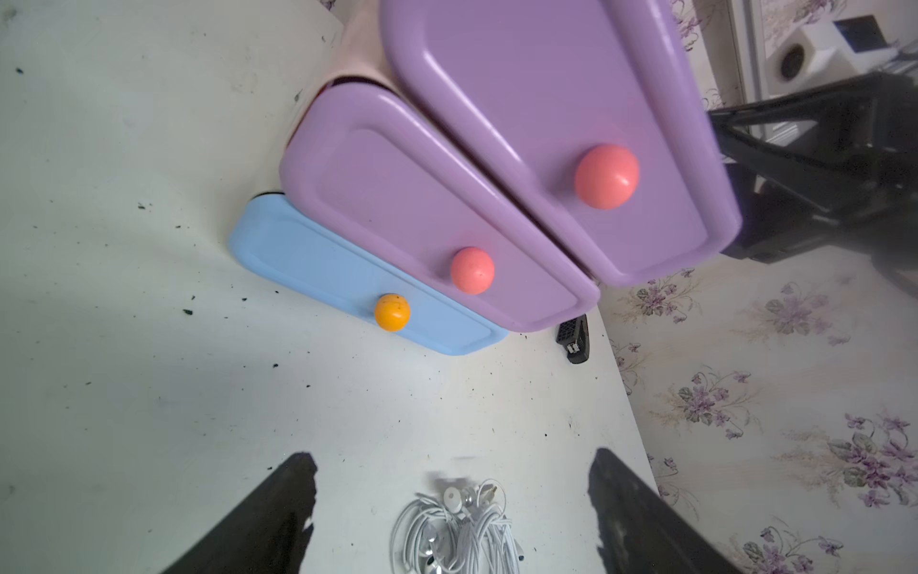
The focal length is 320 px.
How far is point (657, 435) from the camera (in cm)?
65.1
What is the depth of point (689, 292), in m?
0.685
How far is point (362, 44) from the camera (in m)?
0.118
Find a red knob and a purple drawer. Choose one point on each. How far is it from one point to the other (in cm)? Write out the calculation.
Red knob: pixel (607, 176), depth ≈ 12.6 cm
Purple drawer: pixel (543, 80), depth ≈ 11.4 cm
Offset across the image ≈ 4.0 cm
Depth offset = 12.6 − 11.4 = 1.2 cm
Distance = √(offset across the image² + depth offset²) = √(4.0² + 1.2²) = 4.2 cm
